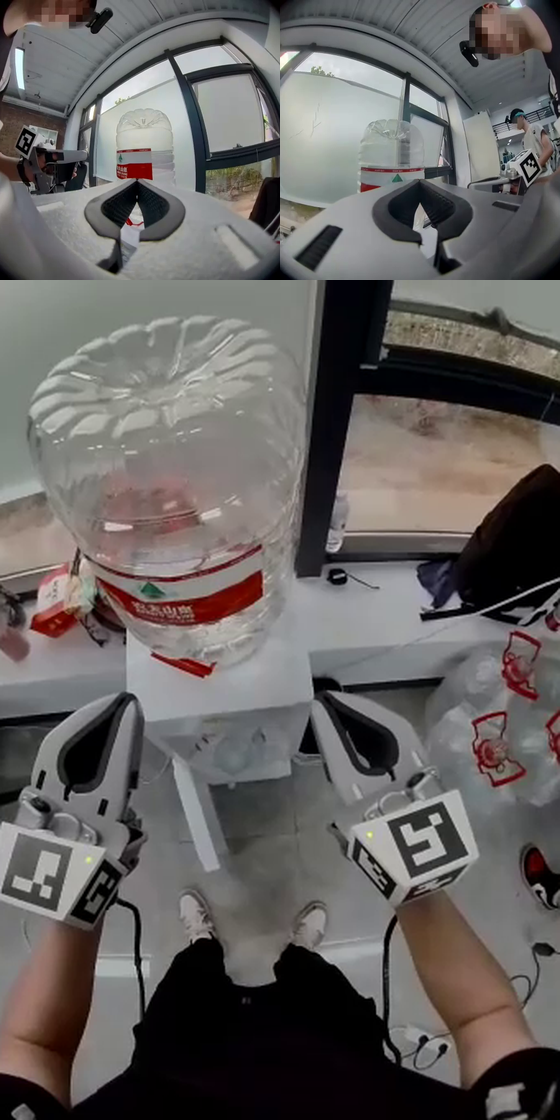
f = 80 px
The bottle seen at (391, 159) sits 19.5 cm from the camera.
Looking through the camera, the surface at (369, 180) is about 17.0 cm away.
In this photo, of the surface at (463, 67) and the surface at (480, 132), the more distant one is the surface at (463, 67).
